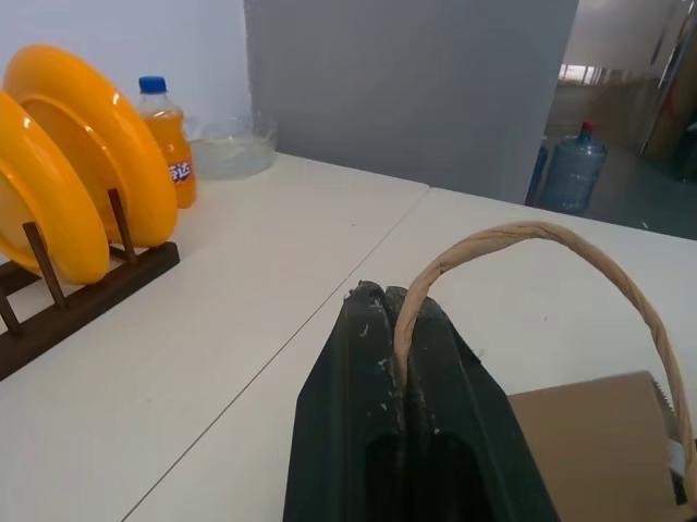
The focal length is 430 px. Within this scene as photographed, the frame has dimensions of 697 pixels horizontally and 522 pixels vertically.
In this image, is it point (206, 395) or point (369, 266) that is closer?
point (206, 395)

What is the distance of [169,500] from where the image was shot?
246mm

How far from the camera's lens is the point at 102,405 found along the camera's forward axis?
300 mm

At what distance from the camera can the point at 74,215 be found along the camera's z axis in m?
0.294

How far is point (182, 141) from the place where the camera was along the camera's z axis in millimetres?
525

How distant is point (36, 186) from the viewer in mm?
279

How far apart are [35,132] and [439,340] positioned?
307 mm

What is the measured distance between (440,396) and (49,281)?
0.371 meters

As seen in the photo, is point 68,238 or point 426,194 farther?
point 426,194

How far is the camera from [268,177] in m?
0.669

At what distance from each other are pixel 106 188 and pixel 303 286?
0.640 feet

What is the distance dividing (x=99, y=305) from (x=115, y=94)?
177 millimetres

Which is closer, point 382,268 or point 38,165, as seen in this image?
point 38,165

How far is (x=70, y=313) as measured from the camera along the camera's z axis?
353mm

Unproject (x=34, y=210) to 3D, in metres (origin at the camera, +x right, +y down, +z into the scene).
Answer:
(-0.214, -0.038, 0.290)

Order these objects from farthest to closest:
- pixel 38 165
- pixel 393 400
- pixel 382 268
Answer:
pixel 382 268, pixel 38 165, pixel 393 400

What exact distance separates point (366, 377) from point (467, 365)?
17 mm

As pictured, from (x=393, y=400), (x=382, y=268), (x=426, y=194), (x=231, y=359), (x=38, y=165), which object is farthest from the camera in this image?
(x=426, y=194)

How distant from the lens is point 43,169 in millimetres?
274

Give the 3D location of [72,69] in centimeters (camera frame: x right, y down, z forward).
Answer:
(-20.1, -14.5, 31.0)

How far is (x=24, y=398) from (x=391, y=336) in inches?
13.42

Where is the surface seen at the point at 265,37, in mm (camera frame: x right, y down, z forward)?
(-146, -406, 754)

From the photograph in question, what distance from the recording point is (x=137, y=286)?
0.408 meters
